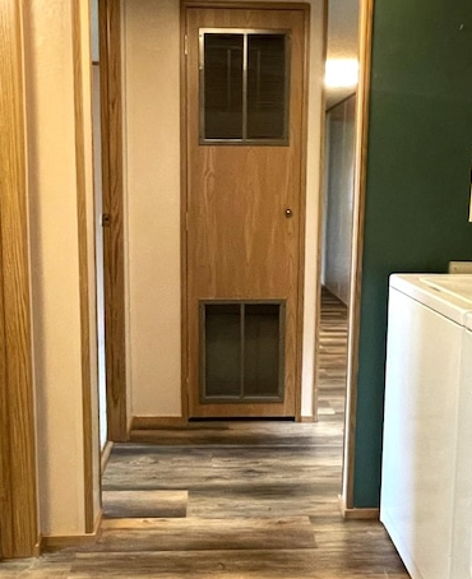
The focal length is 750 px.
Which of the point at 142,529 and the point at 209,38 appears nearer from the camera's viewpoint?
the point at 142,529

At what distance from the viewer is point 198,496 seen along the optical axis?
2915 mm

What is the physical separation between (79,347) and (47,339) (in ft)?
0.34

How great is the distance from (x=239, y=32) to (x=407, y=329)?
1.93 m

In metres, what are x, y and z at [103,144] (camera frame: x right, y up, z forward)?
(-0.60, 0.65, 3.45)

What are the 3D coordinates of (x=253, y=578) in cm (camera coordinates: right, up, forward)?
(5, -90, 228)

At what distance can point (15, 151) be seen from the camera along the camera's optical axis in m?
2.21

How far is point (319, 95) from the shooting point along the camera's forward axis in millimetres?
3649

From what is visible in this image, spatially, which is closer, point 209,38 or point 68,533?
point 68,533

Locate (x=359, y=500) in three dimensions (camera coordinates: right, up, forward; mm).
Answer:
(452, -775, 2697)

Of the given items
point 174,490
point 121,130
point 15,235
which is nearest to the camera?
point 15,235

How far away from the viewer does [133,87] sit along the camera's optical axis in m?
3.61

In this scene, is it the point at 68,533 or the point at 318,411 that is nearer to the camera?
the point at 68,533

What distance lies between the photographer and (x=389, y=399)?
8.38ft

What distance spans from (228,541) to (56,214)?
1.23 m

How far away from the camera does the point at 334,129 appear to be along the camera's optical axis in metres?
8.93

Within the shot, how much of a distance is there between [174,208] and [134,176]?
0.24m

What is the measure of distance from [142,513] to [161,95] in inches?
77.3

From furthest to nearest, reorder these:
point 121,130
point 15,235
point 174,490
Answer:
point 121,130 > point 174,490 > point 15,235

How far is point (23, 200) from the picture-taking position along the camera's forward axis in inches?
88.9

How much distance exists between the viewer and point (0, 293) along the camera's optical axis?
7.47 ft

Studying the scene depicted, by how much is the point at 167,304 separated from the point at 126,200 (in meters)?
0.54

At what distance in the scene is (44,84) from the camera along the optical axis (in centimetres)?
231
